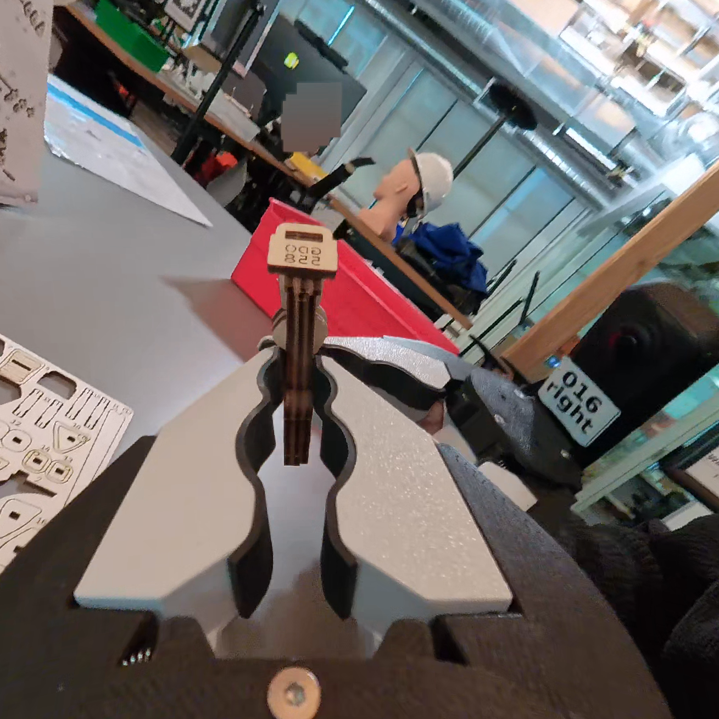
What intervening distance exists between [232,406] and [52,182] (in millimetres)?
412

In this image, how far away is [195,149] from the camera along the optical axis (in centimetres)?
320.4

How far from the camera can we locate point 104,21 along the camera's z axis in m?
2.023

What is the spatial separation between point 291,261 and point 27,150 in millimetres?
310

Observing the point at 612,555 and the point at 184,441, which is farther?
the point at 612,555

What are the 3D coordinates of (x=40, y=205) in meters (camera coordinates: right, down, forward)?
(-0.259, -0.123, 0.334)

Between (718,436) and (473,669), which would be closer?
(473,669)

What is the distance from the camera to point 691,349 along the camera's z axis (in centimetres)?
19.3

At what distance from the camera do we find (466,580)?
0.221 feet

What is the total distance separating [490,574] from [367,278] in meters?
0.621

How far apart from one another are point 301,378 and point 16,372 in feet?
0.514

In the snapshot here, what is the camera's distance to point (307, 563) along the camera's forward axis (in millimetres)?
247

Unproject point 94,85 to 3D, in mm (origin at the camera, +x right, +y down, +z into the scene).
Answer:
(-1387, -1397, 2230)

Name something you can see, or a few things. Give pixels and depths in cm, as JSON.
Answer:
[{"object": "red bin", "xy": [350, 301], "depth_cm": 48.5}, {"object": "wooden model assembly", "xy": [300, 324], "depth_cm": 13.5}, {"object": "grey table", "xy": [3, 267], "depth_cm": 24.6}]

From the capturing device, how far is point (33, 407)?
186 mm

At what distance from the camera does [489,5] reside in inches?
179.62

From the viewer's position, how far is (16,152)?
0.290 metres

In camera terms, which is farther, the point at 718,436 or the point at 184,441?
the point at 718,436
